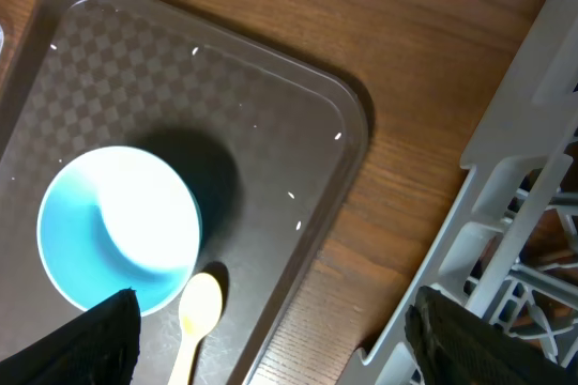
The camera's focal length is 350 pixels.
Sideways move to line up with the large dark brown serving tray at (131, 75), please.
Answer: left by 11.8 centimetres
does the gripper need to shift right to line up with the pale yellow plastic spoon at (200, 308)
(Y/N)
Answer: N
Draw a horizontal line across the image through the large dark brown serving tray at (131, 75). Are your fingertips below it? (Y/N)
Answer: Y
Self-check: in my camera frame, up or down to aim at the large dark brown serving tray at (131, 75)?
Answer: up
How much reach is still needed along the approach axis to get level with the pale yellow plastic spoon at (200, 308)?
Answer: 13.8 centimetres
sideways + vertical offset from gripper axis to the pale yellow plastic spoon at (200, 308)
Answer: left by 5.5 centimetres / down by 12.7 centimetres
